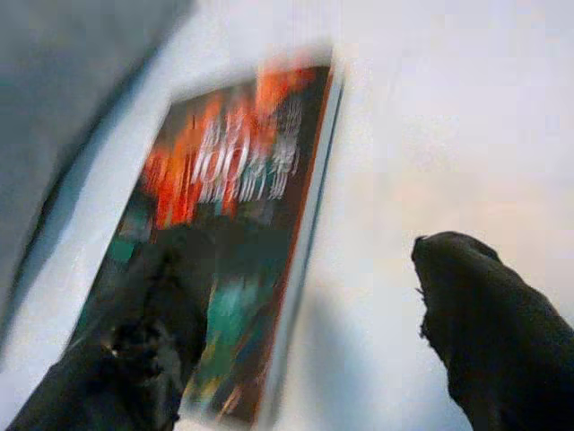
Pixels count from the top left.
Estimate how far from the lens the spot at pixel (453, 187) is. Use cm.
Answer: 17.3 centimeters
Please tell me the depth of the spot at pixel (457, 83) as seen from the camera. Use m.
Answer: 0.198 meters
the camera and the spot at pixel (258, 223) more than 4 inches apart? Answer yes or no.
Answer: yes
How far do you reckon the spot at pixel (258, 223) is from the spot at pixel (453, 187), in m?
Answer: 0.102 meters
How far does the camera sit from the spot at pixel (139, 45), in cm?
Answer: 35.8 centimeters
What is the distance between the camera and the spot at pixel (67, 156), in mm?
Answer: 333 millimeters
